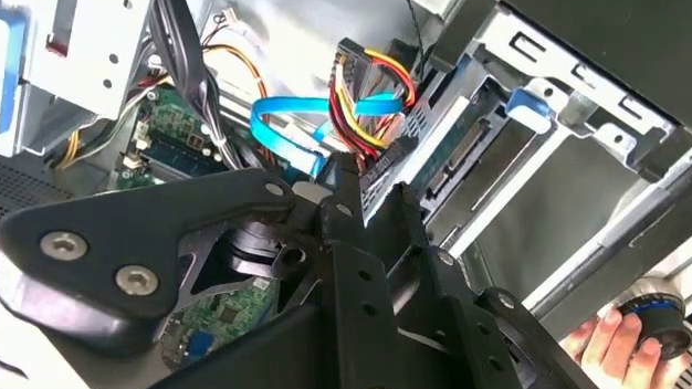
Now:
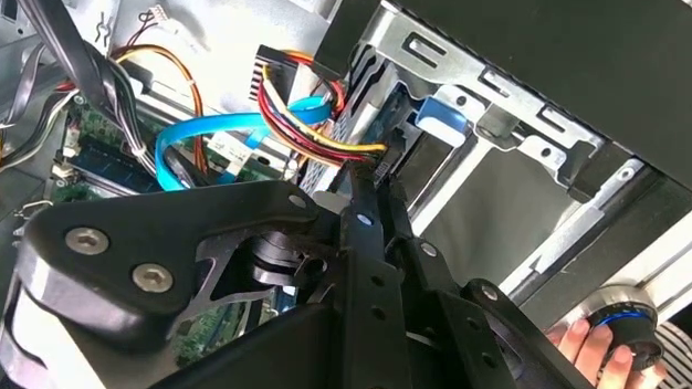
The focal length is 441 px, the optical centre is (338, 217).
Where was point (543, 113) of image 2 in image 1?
[624, 102]
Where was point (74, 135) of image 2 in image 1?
[143, 129]
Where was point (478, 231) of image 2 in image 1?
[530, 218]
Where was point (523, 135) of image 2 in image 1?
[595, 124]
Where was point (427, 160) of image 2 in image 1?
[508, 147]
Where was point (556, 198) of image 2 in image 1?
[618, 184]
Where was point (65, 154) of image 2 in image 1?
[138, 146]
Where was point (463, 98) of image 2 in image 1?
[550, 90]
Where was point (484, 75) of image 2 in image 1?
[577, 69]
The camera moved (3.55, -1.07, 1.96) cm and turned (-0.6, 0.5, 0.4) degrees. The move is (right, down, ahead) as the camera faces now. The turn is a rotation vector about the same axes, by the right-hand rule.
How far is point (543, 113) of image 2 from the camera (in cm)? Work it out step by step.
Same point in image 1: (624, 102)
Lens distortion: small
Without the rotation = (624, 102) rotated by (0.6, -0.5, -0.4) degrees = (619, 96)
Disparity in x = 619 - 543 = 76 px
Pixels from centre = 619 - 338 = 281 px
Depth = (focal length * move right - pixels from centre * move ahead) / disparity = (441 * 3.55 - 281 * 1.96) / 76 = (1565.55 - 550.76) / 76 = 1014.79 / 76 = 13.4 cm
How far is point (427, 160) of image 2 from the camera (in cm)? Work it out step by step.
Same point in image 1: (508, 147)
Lens distortion: small
Without the rotation = (508, 147) rotated by (0.6, -0.5, -0.4) degrees = (503, 141)
Disparity in x = 503 - 427 = 76 px
Pixels from centre = 503 - 338 = 165 px
Depth = (focal length * move right - pixels from centre * move ahead) / disparity = (441 * 3.55 - 165 * 1.96) / 76 = (1565.55 - 323.4) / 76 = 1242.15 / 76 = 16.3 cm
